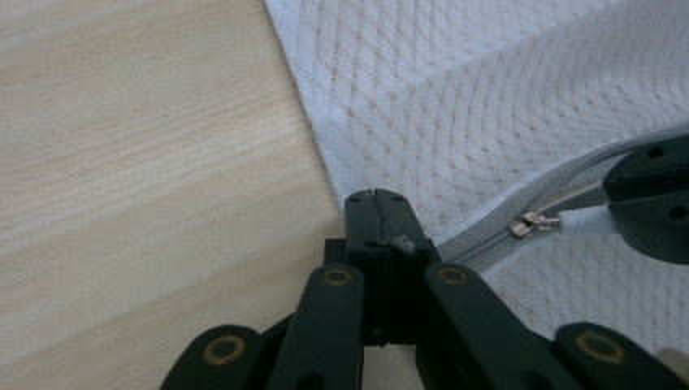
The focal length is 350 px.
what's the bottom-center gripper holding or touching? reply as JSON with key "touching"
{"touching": "white mesh fabric"}
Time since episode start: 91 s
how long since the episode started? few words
91 seconds
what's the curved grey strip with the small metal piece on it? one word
Zipper
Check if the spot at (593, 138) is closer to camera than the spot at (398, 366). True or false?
false
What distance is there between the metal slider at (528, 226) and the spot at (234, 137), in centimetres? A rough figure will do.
About 9 cm.
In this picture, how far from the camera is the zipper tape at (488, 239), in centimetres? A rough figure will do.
It's about 10 cm away.
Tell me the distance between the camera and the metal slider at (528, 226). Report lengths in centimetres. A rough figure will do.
10 cm, roughly.
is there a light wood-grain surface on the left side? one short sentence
Yes, there's a light wood-grain surface on the left.
